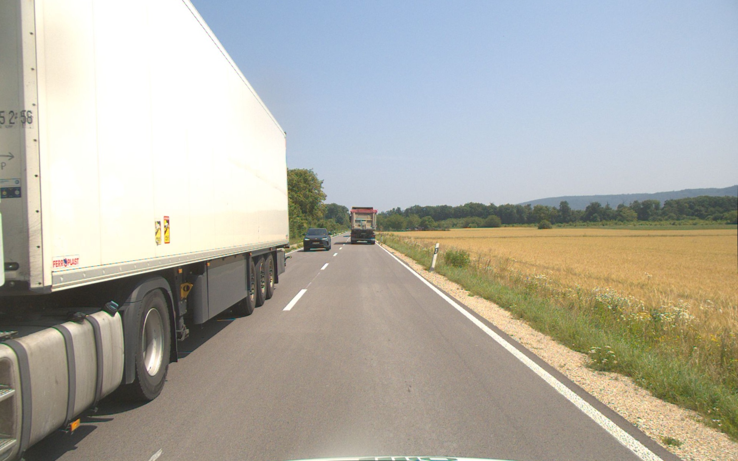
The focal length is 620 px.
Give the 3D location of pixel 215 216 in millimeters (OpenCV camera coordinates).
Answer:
(-2032, -127, 7912)

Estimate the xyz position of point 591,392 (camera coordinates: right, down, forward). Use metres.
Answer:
(2.08, 1.53, 5.97)

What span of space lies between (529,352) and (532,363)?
21.9 inches

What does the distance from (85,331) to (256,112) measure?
797 centimetres

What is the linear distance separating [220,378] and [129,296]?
1370mm

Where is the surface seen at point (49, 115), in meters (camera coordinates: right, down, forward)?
(-2.00, -0.65, 3.81)

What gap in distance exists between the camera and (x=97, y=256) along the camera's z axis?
14.5 feet

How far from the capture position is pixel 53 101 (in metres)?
3.85

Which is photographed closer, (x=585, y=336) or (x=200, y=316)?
(x=200, y=316)

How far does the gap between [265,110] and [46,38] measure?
9.20 meters

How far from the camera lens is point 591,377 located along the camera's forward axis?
668 centimetres

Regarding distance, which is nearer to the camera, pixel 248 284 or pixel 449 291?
pixel 248 284

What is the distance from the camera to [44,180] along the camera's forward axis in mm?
3687

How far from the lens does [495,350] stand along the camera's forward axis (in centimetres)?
799

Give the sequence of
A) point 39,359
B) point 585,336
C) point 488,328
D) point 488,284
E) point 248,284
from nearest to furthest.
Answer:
point 39,359, point 585,336, point 488,328, point 248,284, point 488,284

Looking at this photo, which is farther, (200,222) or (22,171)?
(200,222)

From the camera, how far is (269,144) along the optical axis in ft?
43.9

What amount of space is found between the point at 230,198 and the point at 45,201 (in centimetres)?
517

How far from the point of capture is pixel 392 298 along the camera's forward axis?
13.9m

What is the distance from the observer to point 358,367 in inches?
272

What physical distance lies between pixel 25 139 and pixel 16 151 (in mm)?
112

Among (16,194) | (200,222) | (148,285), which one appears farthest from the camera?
(200,222)

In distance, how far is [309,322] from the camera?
1047 centimetres
